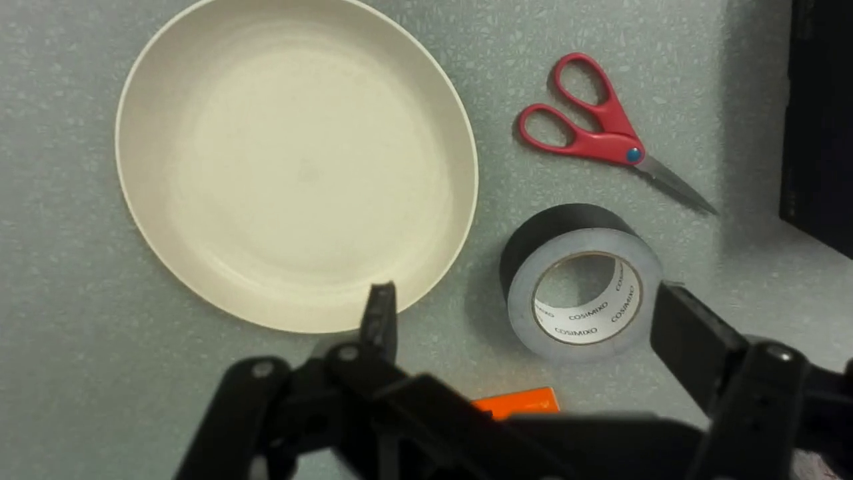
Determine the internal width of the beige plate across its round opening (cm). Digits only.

24

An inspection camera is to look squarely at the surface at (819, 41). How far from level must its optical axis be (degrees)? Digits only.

4

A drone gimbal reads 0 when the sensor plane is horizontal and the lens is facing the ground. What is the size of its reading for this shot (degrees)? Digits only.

25

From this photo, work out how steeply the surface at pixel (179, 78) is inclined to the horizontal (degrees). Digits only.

28

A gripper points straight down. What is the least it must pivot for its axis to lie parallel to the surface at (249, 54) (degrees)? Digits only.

84

